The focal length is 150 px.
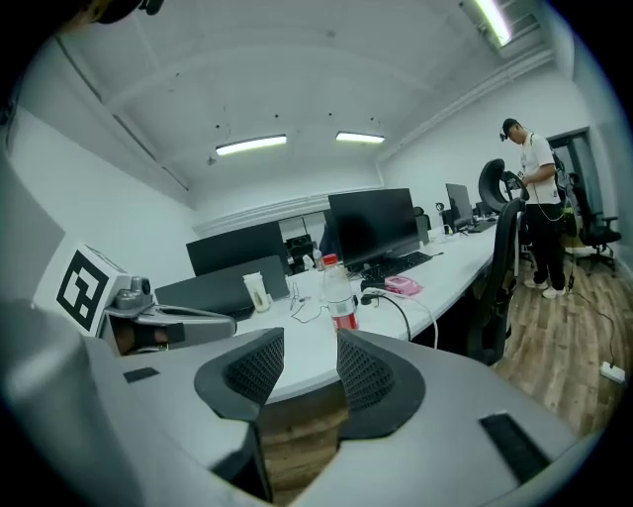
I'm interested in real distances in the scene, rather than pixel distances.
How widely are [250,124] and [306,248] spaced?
260.9 cm

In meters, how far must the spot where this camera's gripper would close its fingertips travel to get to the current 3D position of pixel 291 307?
0.605

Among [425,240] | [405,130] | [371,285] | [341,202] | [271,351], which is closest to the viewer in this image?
[271,351]

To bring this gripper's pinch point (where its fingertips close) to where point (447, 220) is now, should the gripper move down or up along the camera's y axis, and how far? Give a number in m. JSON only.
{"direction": "up", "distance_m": 0.383}

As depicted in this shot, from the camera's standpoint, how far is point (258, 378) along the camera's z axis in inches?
2.64

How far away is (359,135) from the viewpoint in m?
2.352

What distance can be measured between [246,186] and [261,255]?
299.4 centimetres

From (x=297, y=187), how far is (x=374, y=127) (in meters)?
2.357

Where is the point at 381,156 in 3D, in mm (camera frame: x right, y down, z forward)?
(1848, -2670, 3464)

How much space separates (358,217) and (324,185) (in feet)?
10.081

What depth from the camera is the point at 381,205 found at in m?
0.779

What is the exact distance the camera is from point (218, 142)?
2.169 metres

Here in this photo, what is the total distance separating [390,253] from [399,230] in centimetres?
15.8

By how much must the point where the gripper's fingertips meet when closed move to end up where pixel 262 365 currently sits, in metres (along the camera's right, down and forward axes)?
(-0.023, 0.013, -0.033)

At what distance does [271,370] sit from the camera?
0.082 meters

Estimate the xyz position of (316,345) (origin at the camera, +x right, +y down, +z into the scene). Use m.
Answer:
(0.009, 0.245, 0.368)

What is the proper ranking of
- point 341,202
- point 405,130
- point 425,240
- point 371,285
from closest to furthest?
1. point 371,285
2. point 341,202
3. point 425,240
4. point 405,130

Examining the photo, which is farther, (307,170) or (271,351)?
(307,170)

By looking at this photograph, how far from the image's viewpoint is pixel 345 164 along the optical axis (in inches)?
137.84

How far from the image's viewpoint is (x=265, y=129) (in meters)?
2.265

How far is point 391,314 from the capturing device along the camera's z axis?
40.5cm

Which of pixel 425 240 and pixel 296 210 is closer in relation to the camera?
pixel 425 240

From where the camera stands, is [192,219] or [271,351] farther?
[192,219]

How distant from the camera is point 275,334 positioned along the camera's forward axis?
0.318 ft

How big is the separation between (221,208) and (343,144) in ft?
10.929

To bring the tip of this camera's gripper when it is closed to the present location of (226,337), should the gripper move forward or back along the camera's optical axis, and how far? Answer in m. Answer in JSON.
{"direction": "forward", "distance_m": 0.035}

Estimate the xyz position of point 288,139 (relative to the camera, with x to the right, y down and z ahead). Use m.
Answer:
(-0.535, -2.433, 2.673)
